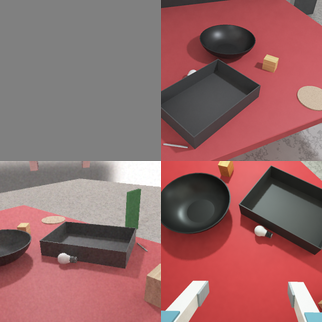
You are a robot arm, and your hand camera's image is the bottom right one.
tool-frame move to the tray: right: 101 millimetres; up: 53 millimetres; forward: 342 millimetres
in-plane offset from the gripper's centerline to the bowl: left: 194 millimetres; up: 68 millimetres
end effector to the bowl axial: 348 millimetres
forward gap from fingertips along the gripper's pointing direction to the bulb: 274 millimetres
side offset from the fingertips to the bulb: right: 12 millimetres
